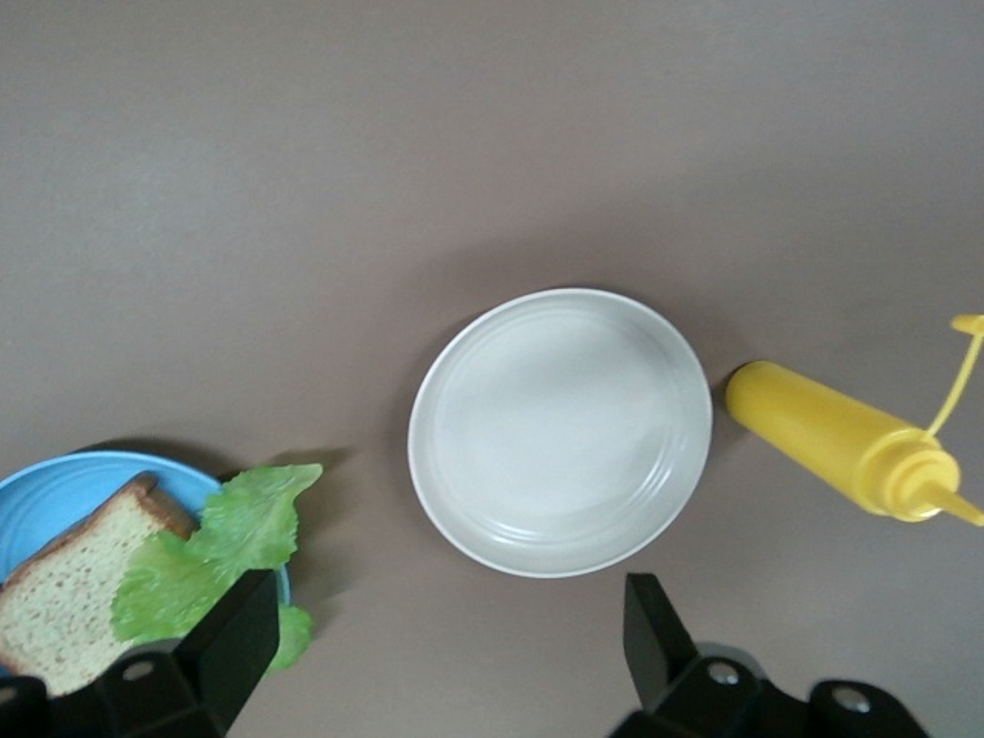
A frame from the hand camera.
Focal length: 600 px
### One person says the lettuce at pixel <176, 577> is left of the yellow bottle at pixel <889, 465> in the camera view; another says right. Which word did the correct person use: left or right?
A: right
B: left
B: left

### Which side of the yellow bottle at pixel <889, 465> is the lettuce at pixel <176, 577> not on, left or right?
A: right
B: left
A: right

